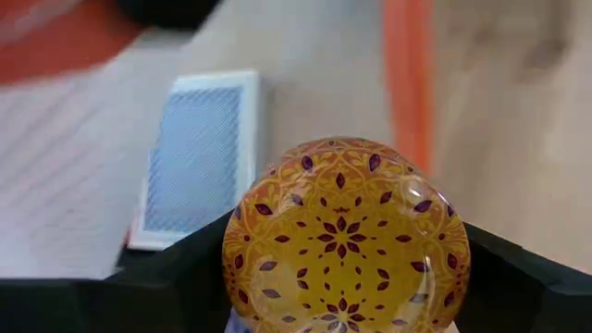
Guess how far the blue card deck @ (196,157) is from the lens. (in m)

0.168 m

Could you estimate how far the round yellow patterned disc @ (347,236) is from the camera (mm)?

69 mm

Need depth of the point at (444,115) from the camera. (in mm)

144 mm

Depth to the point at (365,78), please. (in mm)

155 mm

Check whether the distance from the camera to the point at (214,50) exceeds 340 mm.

no

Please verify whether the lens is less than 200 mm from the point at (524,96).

yes

